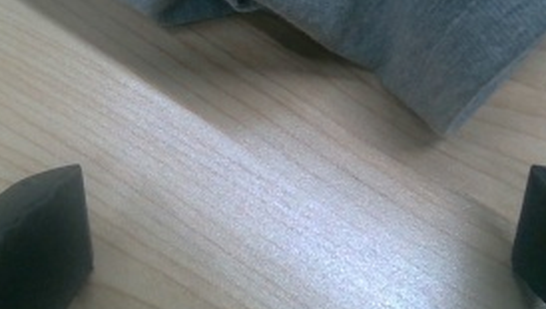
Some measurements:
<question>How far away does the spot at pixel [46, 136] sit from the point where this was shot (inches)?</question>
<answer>4.3 inches.</answer>
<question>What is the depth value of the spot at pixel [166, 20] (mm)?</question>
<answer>121 millimeters.</answer>
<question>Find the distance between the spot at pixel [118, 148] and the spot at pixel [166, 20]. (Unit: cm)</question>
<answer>3.9 centimeters.</answer>
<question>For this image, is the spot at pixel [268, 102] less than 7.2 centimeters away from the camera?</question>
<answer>No.</answer>
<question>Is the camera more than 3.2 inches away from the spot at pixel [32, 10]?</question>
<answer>Yes.</answer>
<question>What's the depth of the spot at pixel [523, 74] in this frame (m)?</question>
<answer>0.120 meters.</answer>
